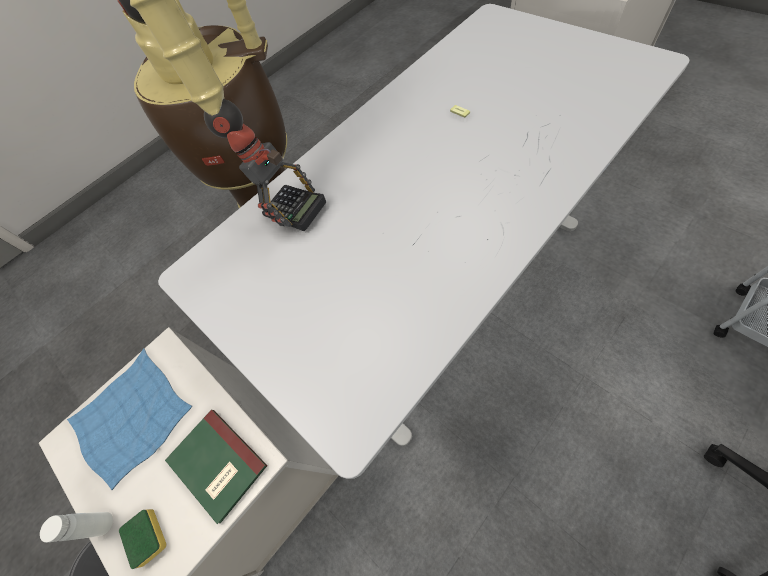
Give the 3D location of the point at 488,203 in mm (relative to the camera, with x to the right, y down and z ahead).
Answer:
(277, -224, 990)

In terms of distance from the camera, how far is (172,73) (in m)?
0.999

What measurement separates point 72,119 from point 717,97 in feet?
11.584

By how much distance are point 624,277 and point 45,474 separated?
8.478 feet

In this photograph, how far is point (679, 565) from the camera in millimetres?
1154

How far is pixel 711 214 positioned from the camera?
5.644 ft

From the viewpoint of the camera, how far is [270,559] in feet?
4.268

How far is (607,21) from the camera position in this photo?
131.6 cm

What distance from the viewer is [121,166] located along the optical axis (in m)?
2.313

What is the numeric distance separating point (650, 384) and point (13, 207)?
319.3cm

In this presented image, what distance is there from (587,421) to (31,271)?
9.493 ft

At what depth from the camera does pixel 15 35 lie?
5.600 ft

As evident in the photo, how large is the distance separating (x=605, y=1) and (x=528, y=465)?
5.365 ft

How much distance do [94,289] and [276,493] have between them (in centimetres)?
169.0

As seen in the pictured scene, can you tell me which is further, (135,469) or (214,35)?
(214,35)

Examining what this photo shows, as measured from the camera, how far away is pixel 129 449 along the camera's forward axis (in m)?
0.937

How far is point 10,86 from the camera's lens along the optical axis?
178.2cm

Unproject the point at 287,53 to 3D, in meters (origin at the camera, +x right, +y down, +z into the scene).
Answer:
(-0.707, -1.718, 2.735)

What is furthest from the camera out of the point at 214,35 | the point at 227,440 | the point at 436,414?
the point at 436,414

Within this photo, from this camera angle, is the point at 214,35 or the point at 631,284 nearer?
the point at 214,35

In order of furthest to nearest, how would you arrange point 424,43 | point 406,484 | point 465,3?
point 465,3 > point 424,43 > point 406,484

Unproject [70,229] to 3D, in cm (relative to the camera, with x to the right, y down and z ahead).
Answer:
(-187.1, -34.9, 222.8)

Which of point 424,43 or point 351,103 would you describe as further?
point 424,43
